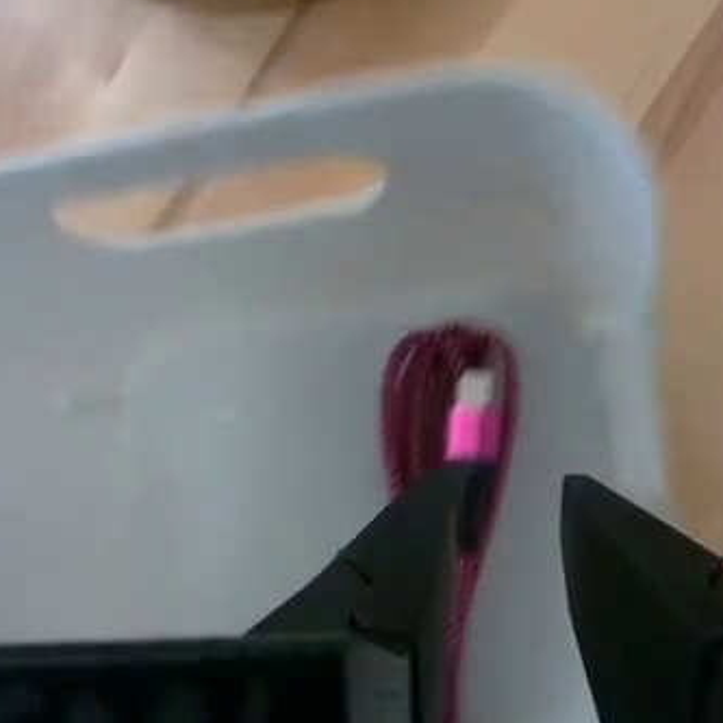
What distance lies between the white bin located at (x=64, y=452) and the tips of the gripper (millimeters)?
128 mm.
Estimate the camera's range to the pink connector. Give it in millimeters.
156 mm.
Is the arm lined up on the pink connector, give or take 20 mm? Return a boolean.
True
